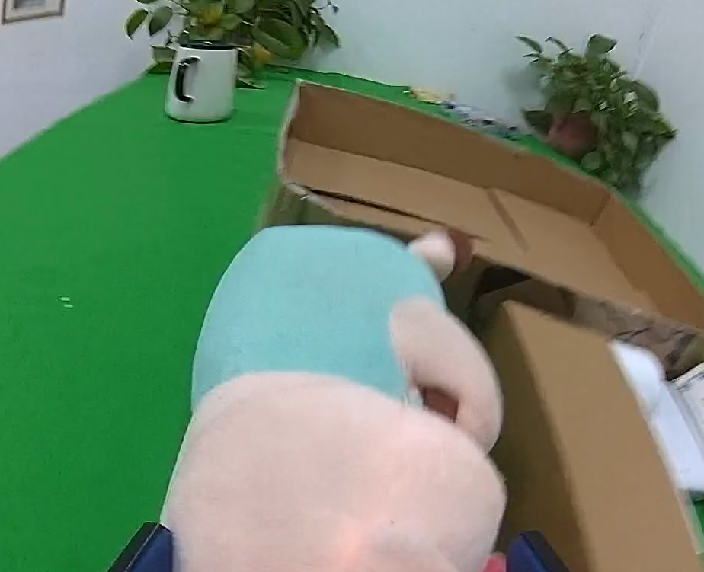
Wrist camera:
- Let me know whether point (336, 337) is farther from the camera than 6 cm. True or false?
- True
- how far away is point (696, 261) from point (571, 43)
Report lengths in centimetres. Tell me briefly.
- Around 65.1 cm, point to point.
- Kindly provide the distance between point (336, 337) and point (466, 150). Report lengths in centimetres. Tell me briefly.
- approx 45.4 cm
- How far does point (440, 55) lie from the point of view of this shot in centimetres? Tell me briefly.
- 109.2 cm from the camera.
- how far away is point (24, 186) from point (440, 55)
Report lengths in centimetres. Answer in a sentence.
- The distance is about 104.5 cm.
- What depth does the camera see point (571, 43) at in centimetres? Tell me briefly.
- Somewhere near 103.3 cm.
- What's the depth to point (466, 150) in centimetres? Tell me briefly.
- Roughly 52.5 cm.
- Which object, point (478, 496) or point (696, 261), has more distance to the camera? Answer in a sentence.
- Point (696, 261) is the farther one.
